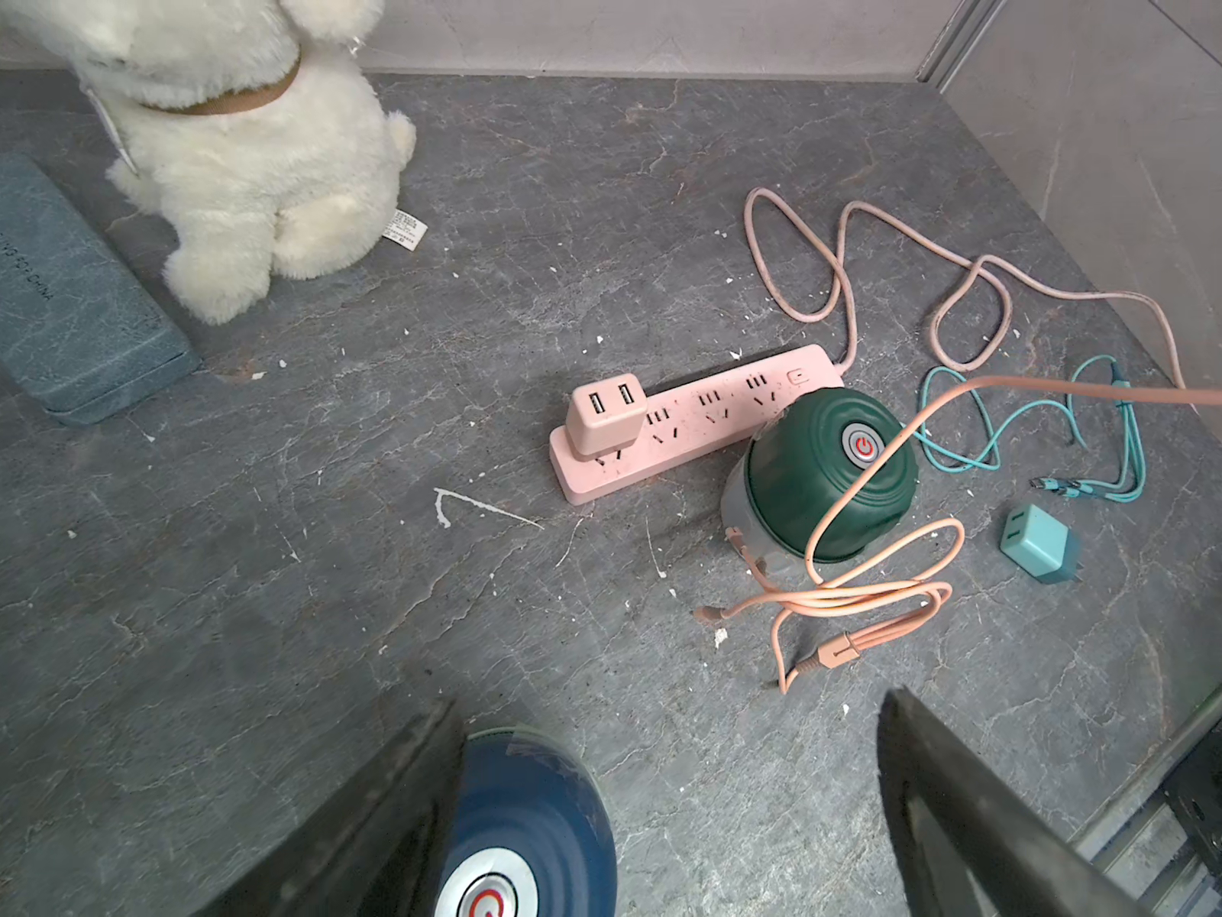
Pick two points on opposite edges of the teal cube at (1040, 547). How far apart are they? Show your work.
Real span ≈ 4.5 cm
Opposite edges: (1024, 568), (1061, 522)
Apparent span = √((1061 − 1024)² + (568 − 522)²) = 59 px
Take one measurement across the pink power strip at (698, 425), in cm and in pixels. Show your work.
Real span ≈ 4.8 cm
Opposite edges: (683, 386), (709, 453)
Apparent span = √((709 − 683)² + (453 − 386)²) = 72 px
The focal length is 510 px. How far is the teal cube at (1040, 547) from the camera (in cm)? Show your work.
Distance from the camera = focal length × real span / apparent span = 510 × 4.5 / 59 = 38.9 cm
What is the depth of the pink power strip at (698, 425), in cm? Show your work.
Distance from the camera = focal length × real span / apparent span = 510 × 4.8 / 72 = 34.0 cm
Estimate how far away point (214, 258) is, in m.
0.299
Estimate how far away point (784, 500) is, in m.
0.275
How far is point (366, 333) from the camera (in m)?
0.343
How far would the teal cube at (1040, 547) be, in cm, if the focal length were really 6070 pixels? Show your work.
Distance from the camera = focal length × real span / apparent span = 6070 × 4.5 / 59 = 463.0 cm
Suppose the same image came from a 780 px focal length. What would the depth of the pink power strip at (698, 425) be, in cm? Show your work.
Distance from the camera = focal length × real span / apparent span = 780 × 4.8 / 72 = 52.0 cm
